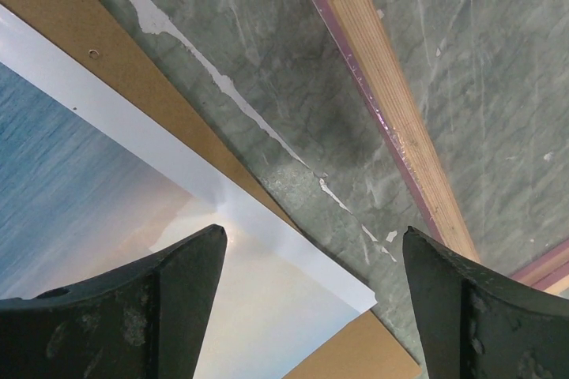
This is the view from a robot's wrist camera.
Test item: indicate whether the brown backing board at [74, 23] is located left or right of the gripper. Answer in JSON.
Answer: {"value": "left"}
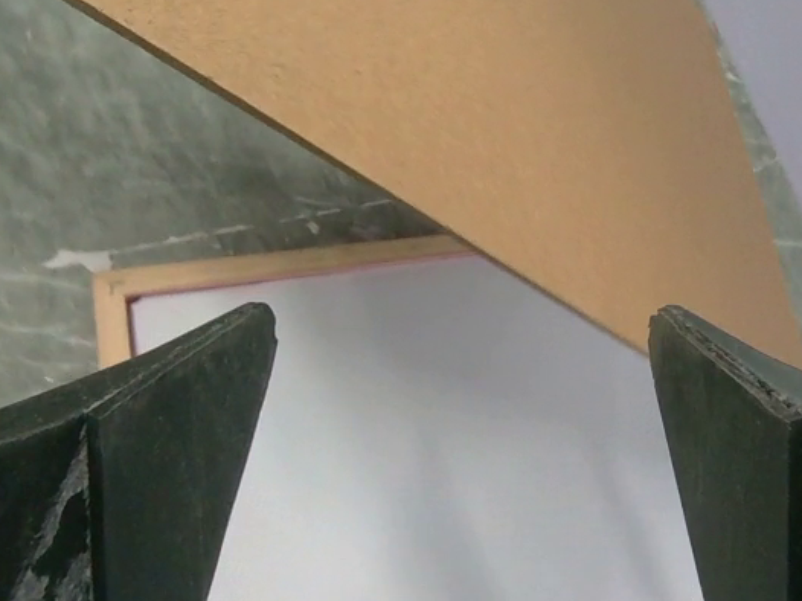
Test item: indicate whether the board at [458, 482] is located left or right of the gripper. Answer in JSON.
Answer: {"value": "left"}
